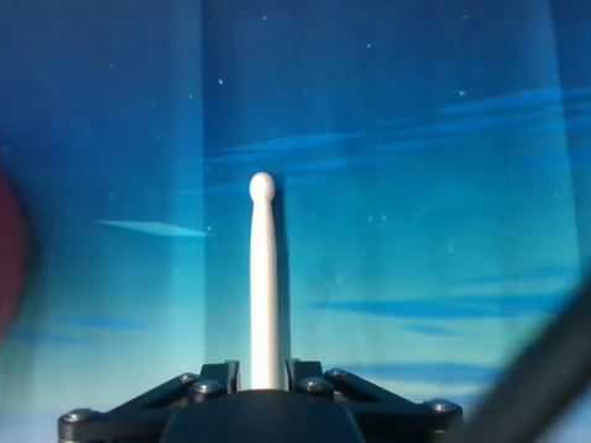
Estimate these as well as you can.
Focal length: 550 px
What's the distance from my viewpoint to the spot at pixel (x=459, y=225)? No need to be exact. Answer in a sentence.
In this image, the depth of the spot at pixel (x=459, y=225) is roughly 336mm.

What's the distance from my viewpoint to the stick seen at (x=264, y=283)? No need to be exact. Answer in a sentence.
In this image, the depth of the stick seen at (x=264, y=283) is roughly 318mm.

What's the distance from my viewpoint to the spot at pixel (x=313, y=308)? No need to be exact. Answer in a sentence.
In this image, the depth of the spot at pixel (x=313, y=308) is roughly 324mm.

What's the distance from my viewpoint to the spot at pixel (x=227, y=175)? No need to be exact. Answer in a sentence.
In this image, the depth of the spot at pixel (x=227, y=175) is roughly 327mm.

